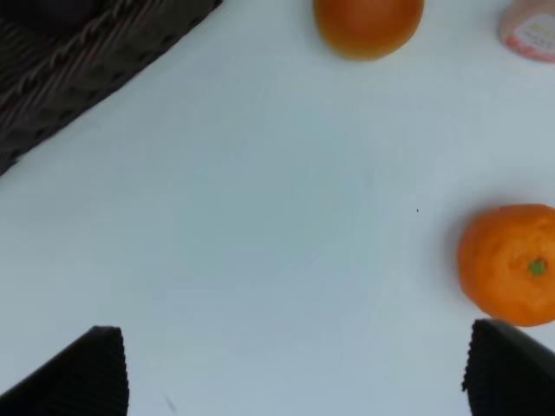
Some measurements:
Operator: For pointing straight at the deep dark brown basket at pixel (55, 78), is the needed shift up or down in the camera frame? Tell me briefly.
Robot: Should be up.
Operator: Determine the axial distance between the fingertips and the deep dark brown basket at pixel (55, 78). [mm] Tell me briefly.
Robot: Still 147 mm.
Operator: For alignment with the deep dark brown basket at pixel (55, 78), what lateral step should the arm take (mm)? Reply in plain English.
Robot: 107 mm to the left to line up with the deep dark brown basket at pixel (55, 78).
Operator: If I want the fingers aimed exactly at the small pink white-capped bottle at pixel (526, 32), how do I shift them without going forward (mm)? Reply in plain English.
Robot: 136 mm to the right and 51 mm up, then it's aligned.
Operator: Teleop check — nudging the hand 440 mm forward, would it still be short of the small pink white-capped bottle at pixel (526, 32)? Return a boolean.
Robot: false
